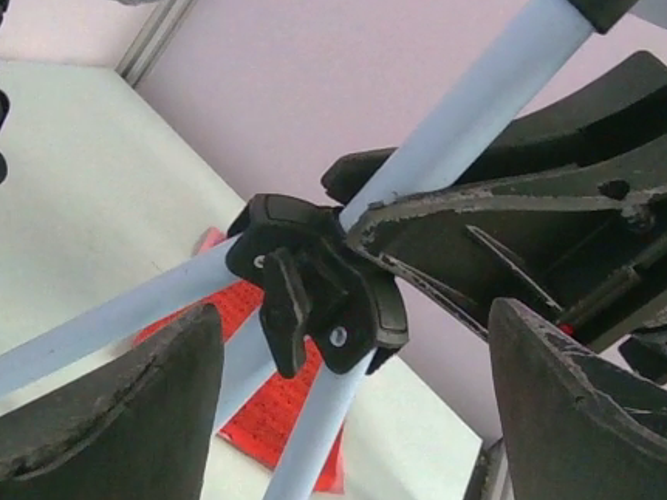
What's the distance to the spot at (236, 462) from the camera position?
About 21.4 in
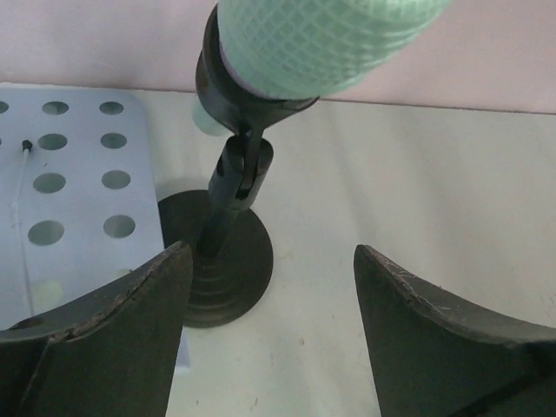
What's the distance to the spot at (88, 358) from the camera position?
About 2.7 in
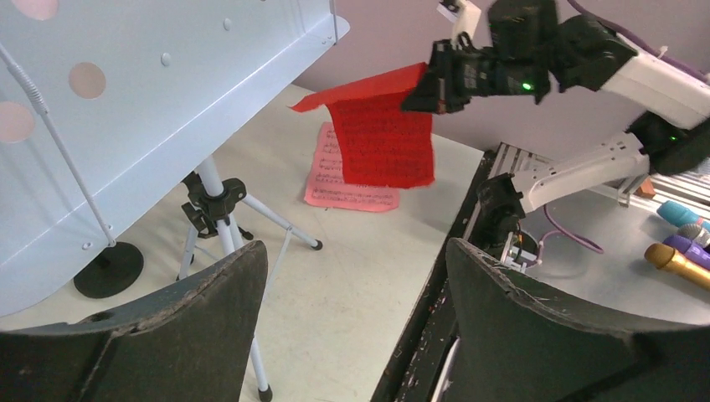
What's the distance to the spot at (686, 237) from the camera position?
About 28.7 in
